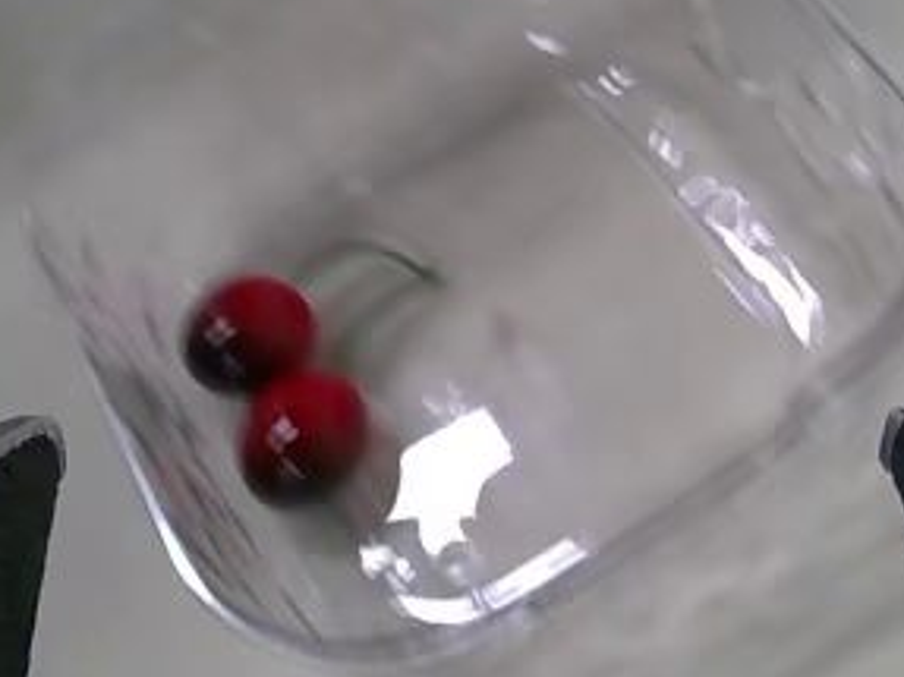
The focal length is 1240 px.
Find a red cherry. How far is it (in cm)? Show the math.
Position in the image: (303, 423)
Opposite edges: (305, 373), (305, 499)
Size in pixels = 499 − 373 = 126 px
Actual size ≈ 2.7 cm
Depth = focal length × actual size ÷ size in pixels = 1240 × 2.7 ÷ 126 = 26.6 cm
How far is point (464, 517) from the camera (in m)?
0.275
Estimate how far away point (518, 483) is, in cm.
27.5
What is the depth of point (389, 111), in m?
0.317
